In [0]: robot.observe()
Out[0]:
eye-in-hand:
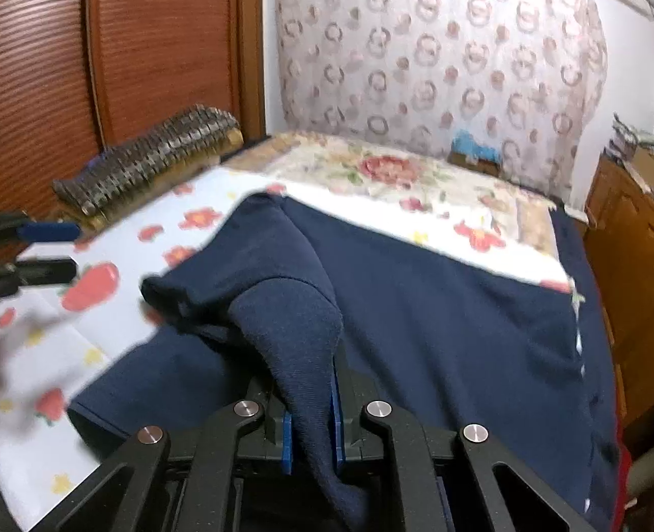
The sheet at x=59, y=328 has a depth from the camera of 206mm.
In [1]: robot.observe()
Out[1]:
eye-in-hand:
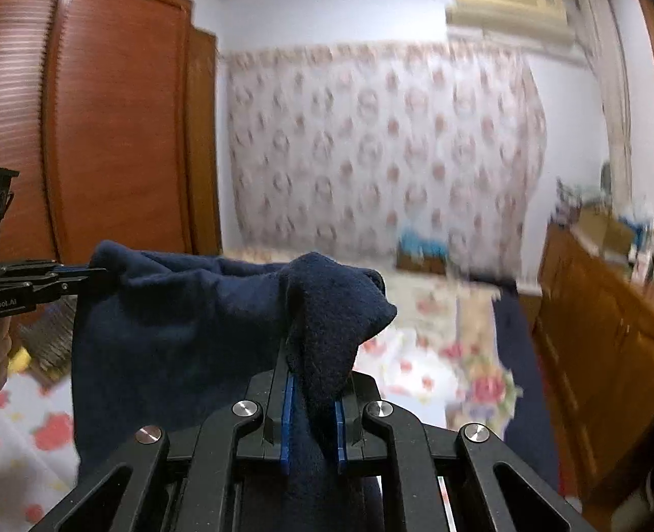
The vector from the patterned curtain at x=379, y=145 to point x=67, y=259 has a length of 1799mm.
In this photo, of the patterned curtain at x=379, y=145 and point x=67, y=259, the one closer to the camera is point x=67, y=259.
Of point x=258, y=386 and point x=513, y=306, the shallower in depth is point x=258, y=386.
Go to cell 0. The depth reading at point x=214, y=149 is 474mm.
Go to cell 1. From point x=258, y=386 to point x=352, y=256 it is 2119mm.
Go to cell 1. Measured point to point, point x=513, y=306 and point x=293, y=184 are 1602mm apart.
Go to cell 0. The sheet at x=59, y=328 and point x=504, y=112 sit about 2102mm from each other.
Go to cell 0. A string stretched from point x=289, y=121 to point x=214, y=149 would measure 1960mm.
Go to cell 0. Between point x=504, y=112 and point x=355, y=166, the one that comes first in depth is point x=355, y=166.
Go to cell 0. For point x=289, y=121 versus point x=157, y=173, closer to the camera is point x=157, y=173.
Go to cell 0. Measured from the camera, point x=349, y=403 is 91mm away.
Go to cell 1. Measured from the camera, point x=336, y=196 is 2111mm away.
